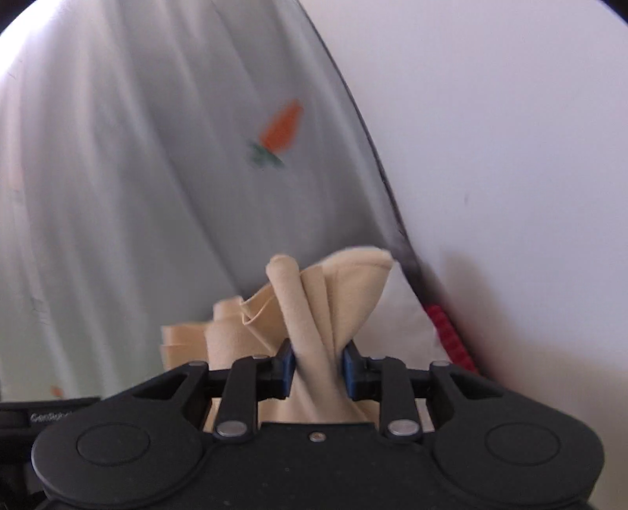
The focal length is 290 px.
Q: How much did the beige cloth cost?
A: Can't tell from the photo
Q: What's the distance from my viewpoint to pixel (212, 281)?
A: 32.6 centimetres
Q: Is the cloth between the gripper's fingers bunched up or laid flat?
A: Bunched up
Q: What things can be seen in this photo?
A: Black gripper, beige cloth, pale fabric with a carrot print, white surface, bit of red fabric
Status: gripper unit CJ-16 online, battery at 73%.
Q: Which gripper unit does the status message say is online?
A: The status message says gripper unit CJ-16 is online.
